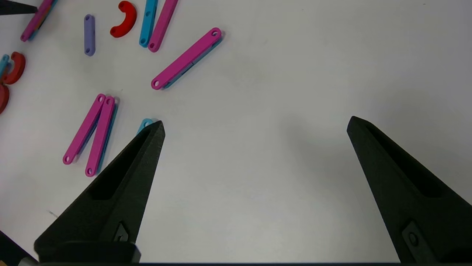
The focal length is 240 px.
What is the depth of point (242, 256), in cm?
27.8
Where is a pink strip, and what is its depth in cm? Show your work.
Position in the image: (86, 128)
Edge pixels: (65, 164), (104, 95)
Span in pixels = sqrt((104 - 65)^2 + (164 - 95)^2) = 79 px
Actual span: about 12.9 cm
Depth = focal length * actual span / span in pixels = 240 * 12.9 / 79 = 39.2 cm
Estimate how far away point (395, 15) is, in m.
0.279
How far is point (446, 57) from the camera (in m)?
0.254
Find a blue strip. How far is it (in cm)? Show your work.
Position in the image: (218, 41)
Edge pixels: (164, 88), (222, 39)
Span in pixels = sqrt((222 - 164)^2 + (88 - 39)^2) = 76 px
Actual span: about 11.3 cm
Depth = focal length * actual span / span in pixels = 240 * 11.3 / 76 = 35.7 cm
